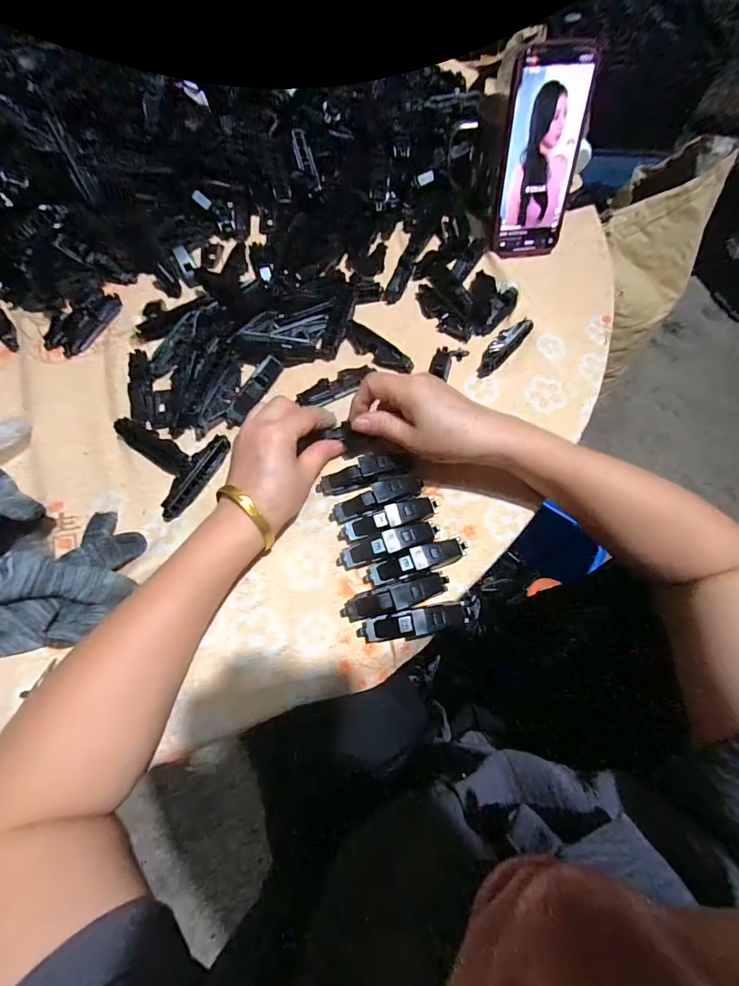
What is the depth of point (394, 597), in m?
0.29
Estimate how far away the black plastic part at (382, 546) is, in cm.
31.4
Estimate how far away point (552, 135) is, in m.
0.39
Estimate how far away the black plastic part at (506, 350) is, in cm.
38.9
